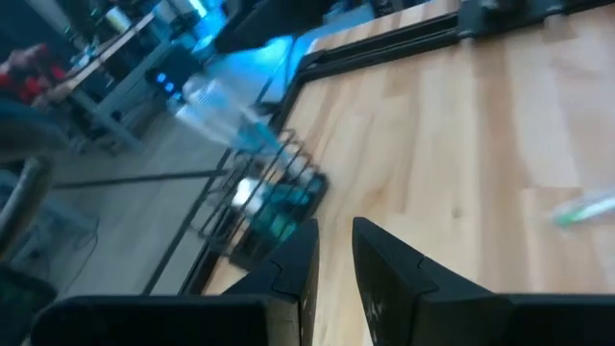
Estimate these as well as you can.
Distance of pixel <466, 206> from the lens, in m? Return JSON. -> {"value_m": 0.315}
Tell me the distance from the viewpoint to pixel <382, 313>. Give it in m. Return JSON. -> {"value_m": 0.075}
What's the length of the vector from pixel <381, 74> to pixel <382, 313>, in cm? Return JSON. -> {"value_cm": 52.7}
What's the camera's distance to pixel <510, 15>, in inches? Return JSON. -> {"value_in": 17.6}
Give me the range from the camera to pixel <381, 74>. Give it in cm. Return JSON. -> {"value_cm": 54.6}
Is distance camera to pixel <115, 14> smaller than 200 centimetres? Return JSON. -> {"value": false}
